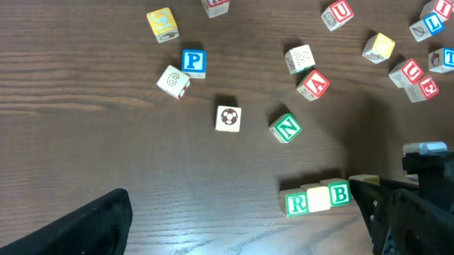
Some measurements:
From the lens, the green-edged cube located at column 285, row 127 is about 14 inches away.
The image puts the red-lettered cube located at column 315, row 84 at a depth of 14 inches.
Measured in 3D, the distance from the red-lettered cube located at column 315, row 84 to the green-edged cube located at column 285, row 127 is 3 inches.
